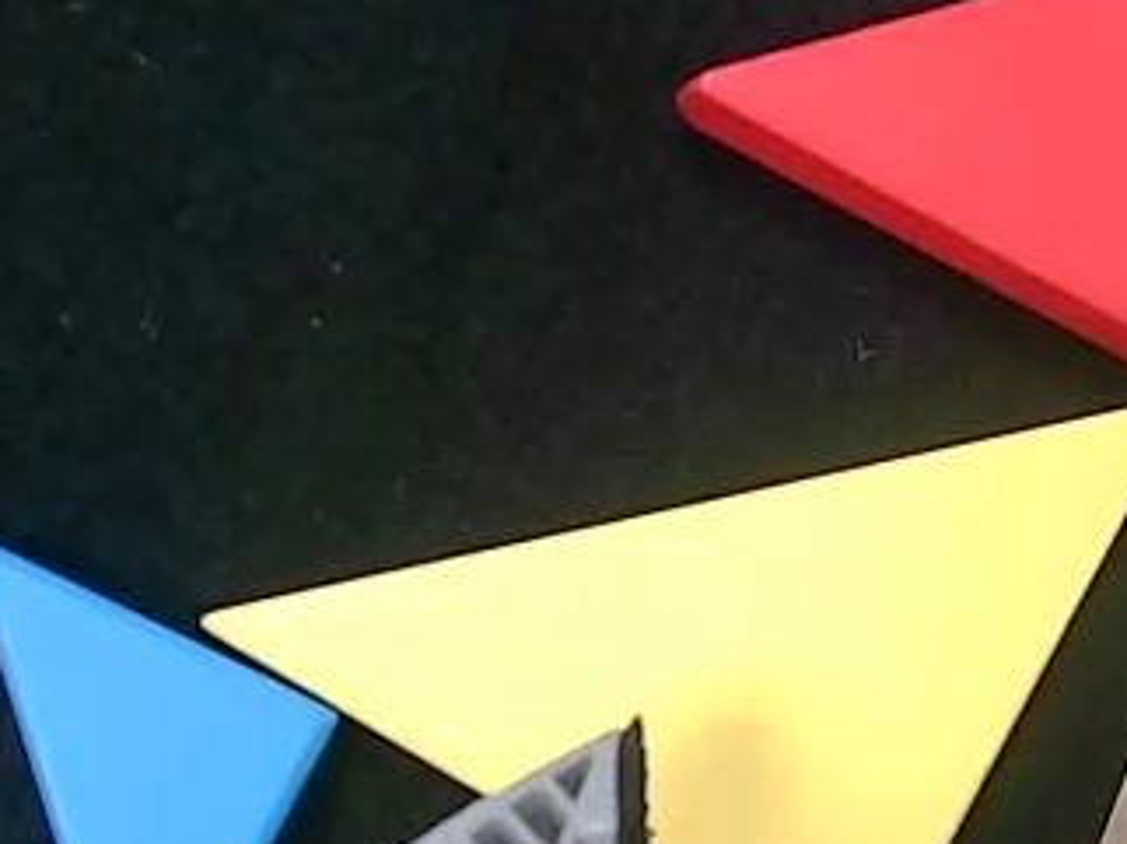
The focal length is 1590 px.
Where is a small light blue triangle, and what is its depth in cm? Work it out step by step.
Location: (152, 768)
Edge pixels: (43, 801), (330, 711)
Span in the image = sqrt((330 - 43)^2 + (801 - 711)^2) = 301 px
True span ≈ 2.4 cm
Depth = focal length * true span / span in the image = 1590 * 2.4 / 301 = 12.7 cm
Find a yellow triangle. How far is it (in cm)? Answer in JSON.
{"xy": [757, 677], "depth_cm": 14.5}
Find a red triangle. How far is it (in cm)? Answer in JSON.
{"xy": [1125, 124], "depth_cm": 15.9}
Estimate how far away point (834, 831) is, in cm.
14.5
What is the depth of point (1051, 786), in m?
0.157
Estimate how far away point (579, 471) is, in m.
0.151
